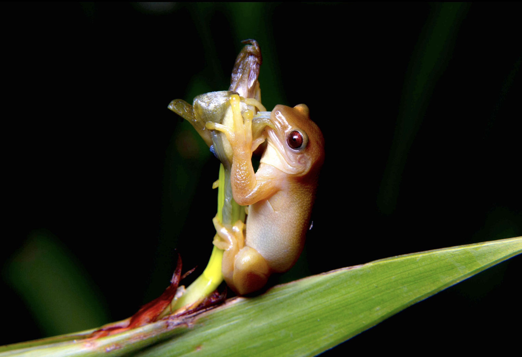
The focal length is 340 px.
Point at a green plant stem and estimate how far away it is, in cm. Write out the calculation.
Position in the image: (215, 257)
Edge pixels: (191, 304), (228, 175)
Apparent size = √((228 - 191)² + (304 - 175)²) = 134 px
Actual size ≈ 2.2 cm
Distance from the camera = focal length × actual size / apparent size = 340 × 2.2 / 134 = 5.6 cm
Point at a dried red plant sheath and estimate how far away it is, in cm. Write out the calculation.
Position in the image: (145, 309)
Edge pixels: (90, 337), (185, 274)
Apparent size = √((185 - 90)² + (337 - 274)²) = 114 px
Actual size ≈ 1.6 cm
Distance from the camera = focal length × actual size / apparent size = 340 × 1.6 / 114 = 4.8 cm
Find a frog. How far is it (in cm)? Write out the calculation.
Position in the image: (269, 193)
Edge pixels: (252, 292), (285, 106)
Apparent size = √((285 - 252)² + (292 - 106)²) = 189 px
Actual size ≈ 3.2 cm
Distance from the camera = focal length × actual size / apparent size = 340 × 3.2 / 189 = 5.8 cm
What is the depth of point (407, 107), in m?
0.081
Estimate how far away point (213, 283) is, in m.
0.056
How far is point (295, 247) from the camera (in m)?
0.058
